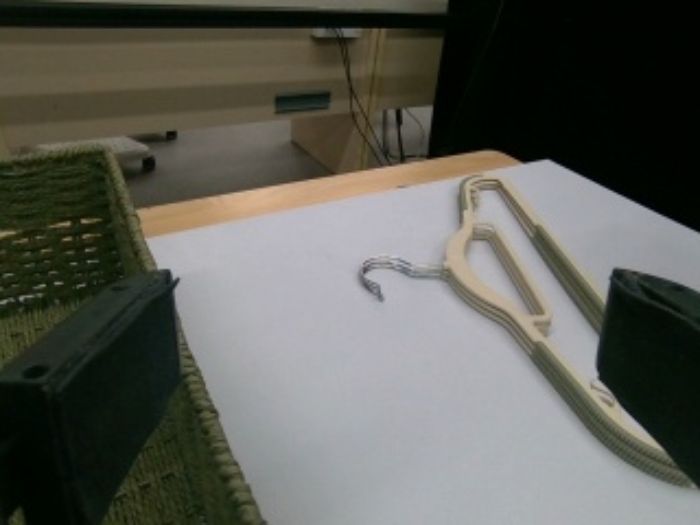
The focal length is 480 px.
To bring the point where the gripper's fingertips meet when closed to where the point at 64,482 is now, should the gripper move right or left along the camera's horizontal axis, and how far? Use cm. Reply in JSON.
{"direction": "left", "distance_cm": 4.3}

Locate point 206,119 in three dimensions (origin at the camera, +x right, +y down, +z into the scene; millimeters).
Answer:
(-447, -448, 1463)

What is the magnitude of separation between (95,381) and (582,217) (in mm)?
617

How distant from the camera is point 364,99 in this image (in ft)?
5.546

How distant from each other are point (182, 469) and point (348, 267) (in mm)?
235

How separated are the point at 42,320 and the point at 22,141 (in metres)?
1.156

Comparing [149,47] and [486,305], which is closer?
[486,305]

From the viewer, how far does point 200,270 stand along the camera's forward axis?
1.349ft

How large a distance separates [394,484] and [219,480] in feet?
0.500

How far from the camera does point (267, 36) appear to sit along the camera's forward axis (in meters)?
1.414

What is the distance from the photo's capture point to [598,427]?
0.315 meters

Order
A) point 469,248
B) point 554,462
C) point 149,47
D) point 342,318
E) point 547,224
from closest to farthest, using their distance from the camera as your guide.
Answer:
1. point 554,462
2. point 342,318
3. point 469,248
4. point 547,224
5. point 149,47

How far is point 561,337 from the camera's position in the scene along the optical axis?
1.298ft

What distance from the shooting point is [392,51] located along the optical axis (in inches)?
64.07

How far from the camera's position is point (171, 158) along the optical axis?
1.938 meters

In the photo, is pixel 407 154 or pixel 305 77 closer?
pixel 305 77

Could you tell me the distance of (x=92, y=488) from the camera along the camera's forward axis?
0.205 ft

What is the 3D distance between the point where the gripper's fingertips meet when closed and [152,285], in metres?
0.052

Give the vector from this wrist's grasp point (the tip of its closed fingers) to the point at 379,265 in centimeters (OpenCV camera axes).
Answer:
(2.0, -0.3, 33.7)

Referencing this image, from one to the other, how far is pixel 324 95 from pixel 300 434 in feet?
4.920

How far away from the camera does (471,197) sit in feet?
1.877

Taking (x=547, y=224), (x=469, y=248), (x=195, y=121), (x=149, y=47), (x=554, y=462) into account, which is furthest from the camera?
(x=195, y=121)

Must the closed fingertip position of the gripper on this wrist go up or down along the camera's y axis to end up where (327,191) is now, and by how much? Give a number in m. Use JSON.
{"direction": "up", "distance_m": 0.097}

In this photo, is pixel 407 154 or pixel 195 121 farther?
pixel 407 154

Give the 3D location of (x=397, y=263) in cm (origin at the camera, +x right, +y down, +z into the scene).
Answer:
(4.4, 0.1, 45.2)

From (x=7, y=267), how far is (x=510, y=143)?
1.268 m

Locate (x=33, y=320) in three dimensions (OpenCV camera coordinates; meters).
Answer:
(-0.228, 0.042, 0.333)
